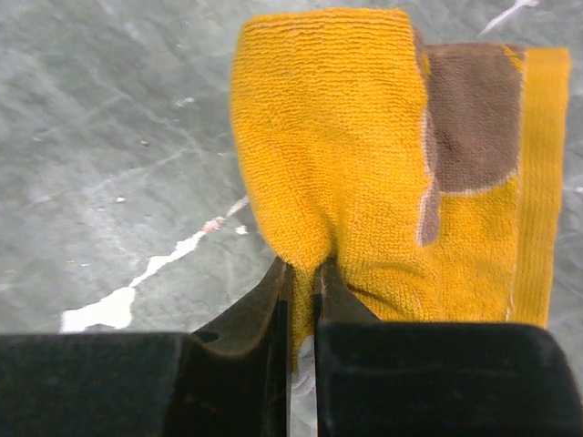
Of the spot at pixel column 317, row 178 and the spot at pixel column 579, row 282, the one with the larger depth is the spot at pixel column 579, row 282.
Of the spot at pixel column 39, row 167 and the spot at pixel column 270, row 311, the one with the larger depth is the spot at pixel column 39, row 167.
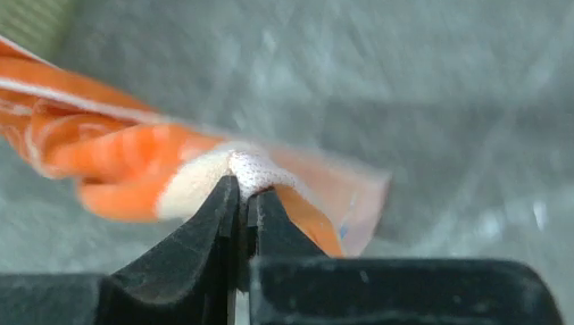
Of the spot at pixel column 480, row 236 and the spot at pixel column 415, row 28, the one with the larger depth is the spot at pixel column 415, row 28.
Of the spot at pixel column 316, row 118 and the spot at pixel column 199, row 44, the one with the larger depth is the spot at pixel column 199, row 44.
